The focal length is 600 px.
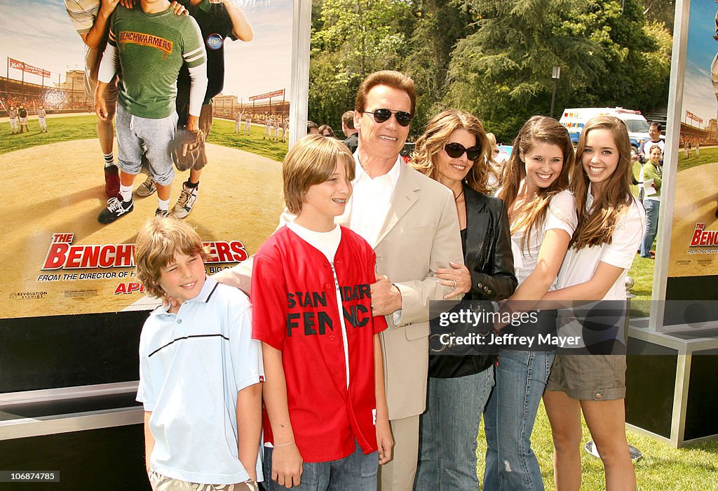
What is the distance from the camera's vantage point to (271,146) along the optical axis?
8.87 ft

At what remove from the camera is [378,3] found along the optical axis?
23.5 metres

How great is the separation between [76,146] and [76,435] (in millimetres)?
1171

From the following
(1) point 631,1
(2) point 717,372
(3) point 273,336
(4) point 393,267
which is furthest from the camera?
(1) point 631,1

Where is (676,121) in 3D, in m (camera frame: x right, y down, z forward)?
(2.10, -0.82, 3.94)

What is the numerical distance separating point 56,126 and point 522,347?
6.83 feet

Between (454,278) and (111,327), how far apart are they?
146cm

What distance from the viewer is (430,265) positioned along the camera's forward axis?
7.29ft

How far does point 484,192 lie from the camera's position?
255 centimetres

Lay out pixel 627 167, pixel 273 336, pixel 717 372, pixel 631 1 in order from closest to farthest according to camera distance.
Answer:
pixel 273 336 < pixel 627 167 < pixel 717 372 < pixel 631 1

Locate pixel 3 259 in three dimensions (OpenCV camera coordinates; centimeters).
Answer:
(-135, 5, 227)

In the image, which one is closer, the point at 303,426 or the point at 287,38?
the point at 303,426

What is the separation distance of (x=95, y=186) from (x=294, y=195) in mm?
1028

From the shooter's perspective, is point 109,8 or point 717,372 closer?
point 109,8

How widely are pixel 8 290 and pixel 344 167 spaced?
1428 millimetres

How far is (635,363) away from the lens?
427cm

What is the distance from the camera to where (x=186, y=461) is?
174cm

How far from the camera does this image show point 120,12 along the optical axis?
231cm

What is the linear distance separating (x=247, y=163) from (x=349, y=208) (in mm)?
679

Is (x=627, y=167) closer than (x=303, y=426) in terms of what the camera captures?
No

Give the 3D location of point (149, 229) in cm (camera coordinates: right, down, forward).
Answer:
(-62, -5, 176)

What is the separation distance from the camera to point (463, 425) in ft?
7.66

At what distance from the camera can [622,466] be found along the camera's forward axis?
8.54 feet
